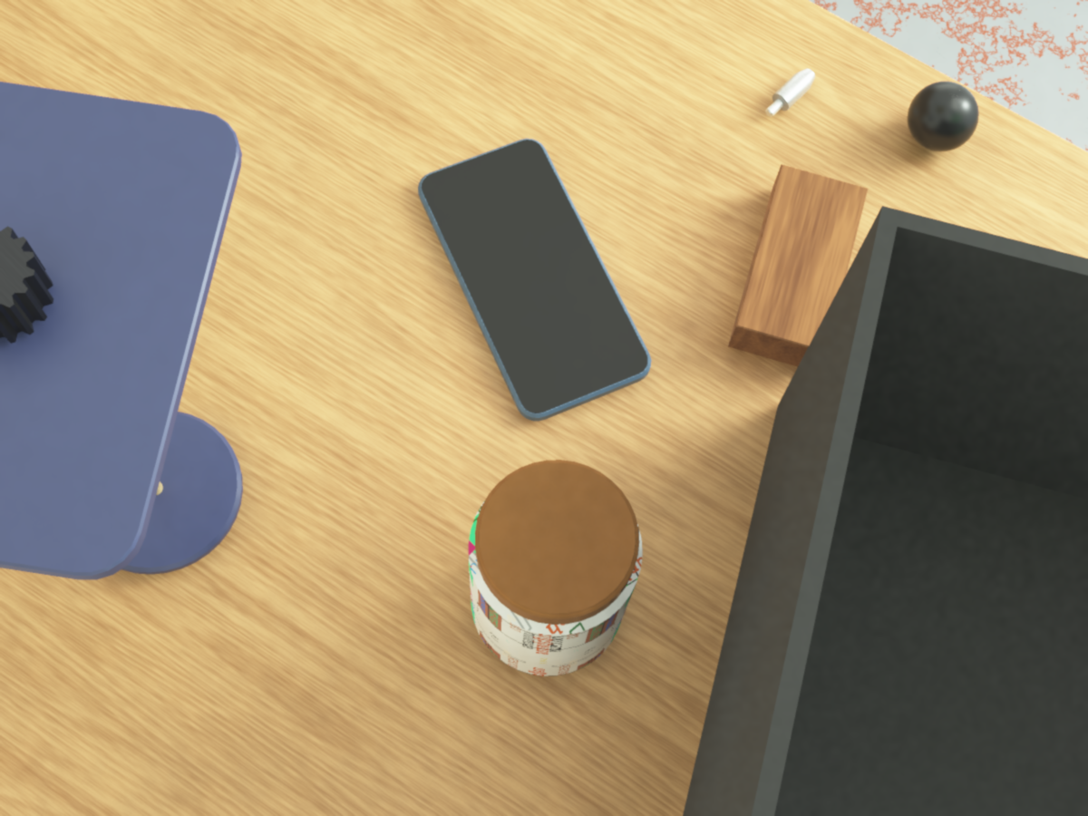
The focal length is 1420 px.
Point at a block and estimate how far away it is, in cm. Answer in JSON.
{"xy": [797, 264], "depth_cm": 76.7}
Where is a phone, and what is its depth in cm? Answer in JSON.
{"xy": [533, 279], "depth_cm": 78.0}
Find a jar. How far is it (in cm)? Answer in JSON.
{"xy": [552, 566], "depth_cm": 60.4}
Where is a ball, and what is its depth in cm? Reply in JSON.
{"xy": [943, 116], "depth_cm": 79.5}
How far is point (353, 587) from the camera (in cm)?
72.3
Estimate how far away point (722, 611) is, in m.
0.73
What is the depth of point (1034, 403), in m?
0.67
